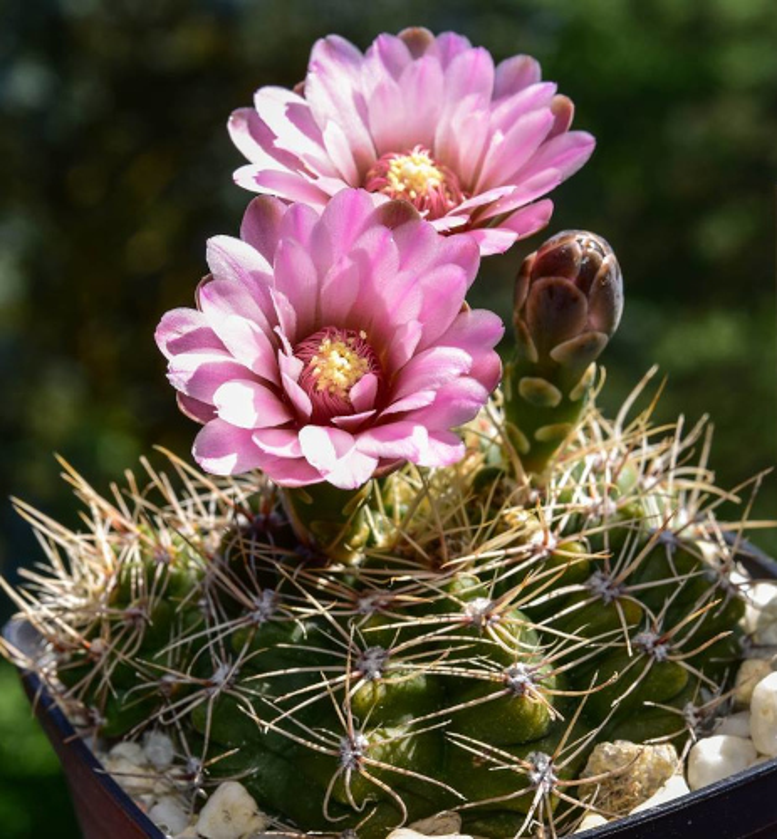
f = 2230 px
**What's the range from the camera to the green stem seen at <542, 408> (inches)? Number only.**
12.5

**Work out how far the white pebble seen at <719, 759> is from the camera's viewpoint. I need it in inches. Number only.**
11.9

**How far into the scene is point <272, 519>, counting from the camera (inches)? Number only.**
12.6

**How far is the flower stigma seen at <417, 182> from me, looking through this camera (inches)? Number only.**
11.9

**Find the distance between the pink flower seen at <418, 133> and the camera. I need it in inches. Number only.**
12.4

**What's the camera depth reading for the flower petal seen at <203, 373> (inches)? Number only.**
11.1

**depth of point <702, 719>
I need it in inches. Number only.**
12.2

